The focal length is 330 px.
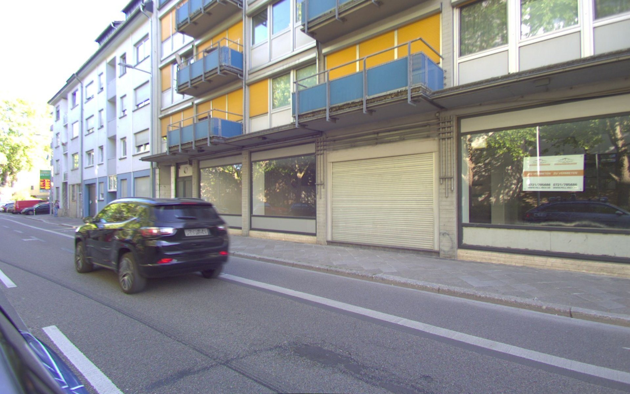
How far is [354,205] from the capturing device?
9798 millimetres

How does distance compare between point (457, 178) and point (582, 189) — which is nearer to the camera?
point (582, 189)

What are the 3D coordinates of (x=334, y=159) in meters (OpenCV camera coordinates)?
(0.76, -1.12, 10.32)

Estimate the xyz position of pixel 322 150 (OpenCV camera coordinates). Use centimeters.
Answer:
(40, -141, 1047)

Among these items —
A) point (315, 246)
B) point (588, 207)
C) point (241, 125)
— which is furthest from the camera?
point (588, 207)

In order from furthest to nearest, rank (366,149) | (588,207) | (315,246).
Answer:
(588,207) > (315,246) > (366,149)

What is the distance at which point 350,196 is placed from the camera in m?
9.88

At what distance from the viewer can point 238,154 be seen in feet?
44.7

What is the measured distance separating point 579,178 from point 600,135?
103 inches

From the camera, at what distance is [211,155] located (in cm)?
1470

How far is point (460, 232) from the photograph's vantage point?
25.5 feet

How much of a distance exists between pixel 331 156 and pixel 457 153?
150 inches

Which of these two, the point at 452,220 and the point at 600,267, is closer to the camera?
the point at 600,267

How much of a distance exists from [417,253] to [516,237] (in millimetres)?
2273

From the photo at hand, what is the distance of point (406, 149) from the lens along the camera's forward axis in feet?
28.6

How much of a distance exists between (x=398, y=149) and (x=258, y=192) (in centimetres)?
650

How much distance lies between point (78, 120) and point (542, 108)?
116ft

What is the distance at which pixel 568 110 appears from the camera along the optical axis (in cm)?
647

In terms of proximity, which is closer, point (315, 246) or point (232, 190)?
point (315, 246)

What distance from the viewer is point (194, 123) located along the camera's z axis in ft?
43.0

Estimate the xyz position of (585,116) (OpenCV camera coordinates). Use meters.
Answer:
(5.29, -1.48, 6.29)

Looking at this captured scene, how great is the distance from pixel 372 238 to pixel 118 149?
68.3 feet

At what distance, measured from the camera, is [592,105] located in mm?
6210
